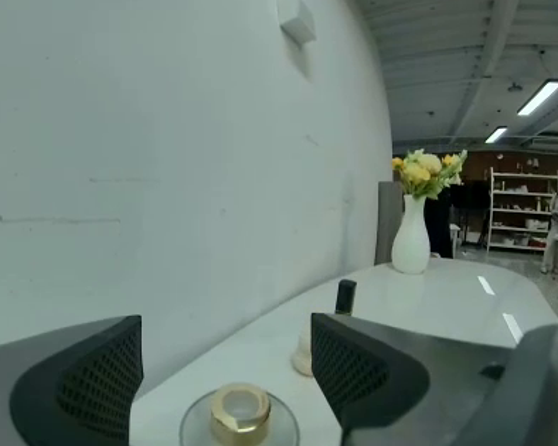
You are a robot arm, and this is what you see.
Q: What is the direct line distance between the point at column 231, row 374 and the point at column 410, row 129? Use cm. No need to be exact.
A: The actual distance between the point at column 231, row 374 and the point at column 410, row 129 is close to 563 centimeters.
Q: Distance of the point at column 410, row 129 from the lens? Use cm. No need to be exact.
A: The point at column 410, row 129 lies at roughly 439 centimeters from the camera.
Q: So is the point at column 410, row 143 further from the camera than 1300 centimeters, would you say?
A: Nope.
